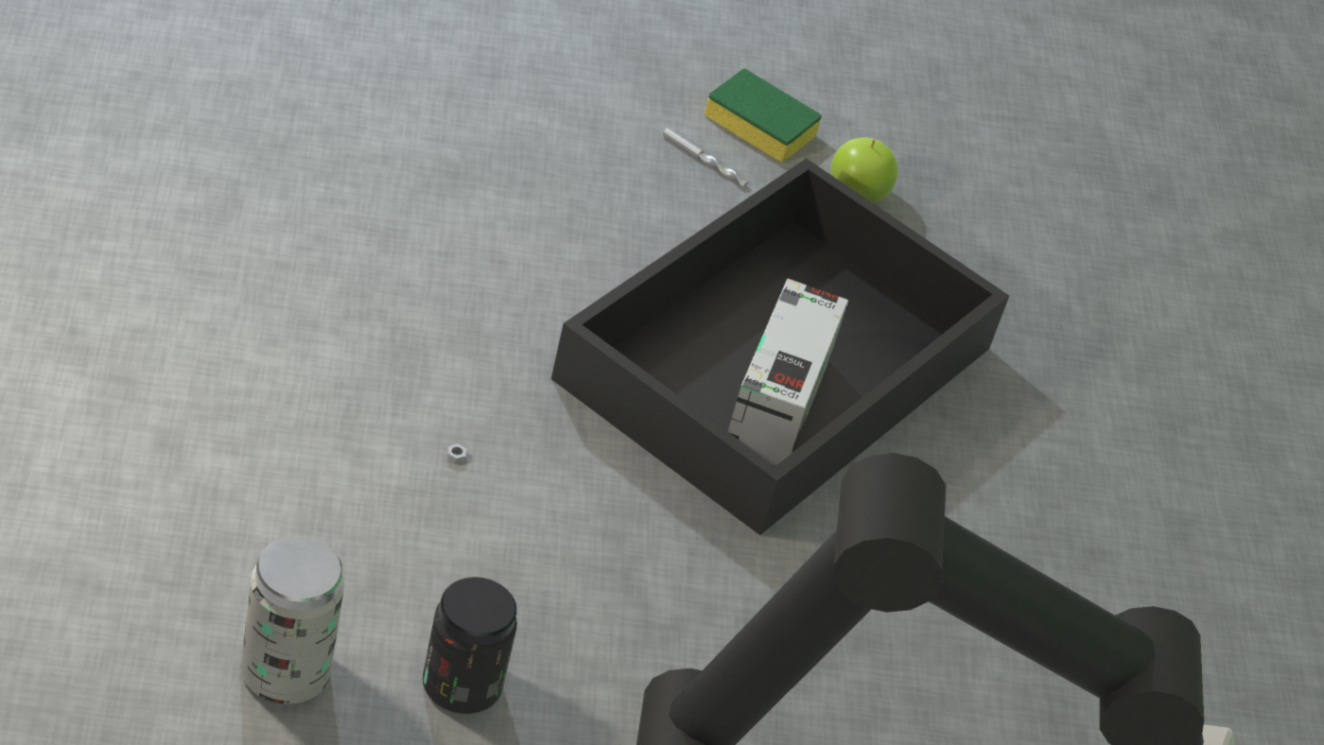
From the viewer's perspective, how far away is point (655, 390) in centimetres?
246.2

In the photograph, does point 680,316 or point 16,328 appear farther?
point 680,316

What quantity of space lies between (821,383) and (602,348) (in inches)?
9.75

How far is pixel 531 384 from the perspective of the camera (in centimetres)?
254.5

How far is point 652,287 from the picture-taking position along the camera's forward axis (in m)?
2.587

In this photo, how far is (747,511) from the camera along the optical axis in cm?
245.6

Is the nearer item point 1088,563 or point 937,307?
point 1088,563

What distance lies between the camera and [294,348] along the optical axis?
8.268ft

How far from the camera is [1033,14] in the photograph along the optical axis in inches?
123.01

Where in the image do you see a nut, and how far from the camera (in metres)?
(458, 450), 2.461 metres

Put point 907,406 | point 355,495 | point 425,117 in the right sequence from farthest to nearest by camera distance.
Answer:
point 425,117 → point 907,406 → point 355,495

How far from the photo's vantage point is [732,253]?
2699 mm

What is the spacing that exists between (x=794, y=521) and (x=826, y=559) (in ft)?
1.904

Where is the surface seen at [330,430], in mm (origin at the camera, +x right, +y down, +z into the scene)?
(-304, 53, 2454)

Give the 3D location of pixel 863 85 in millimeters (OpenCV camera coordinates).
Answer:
(224, -318, 2969)

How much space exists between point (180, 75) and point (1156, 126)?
3.552 feet

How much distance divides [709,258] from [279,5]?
581 mm

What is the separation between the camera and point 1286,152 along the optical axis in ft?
9.927
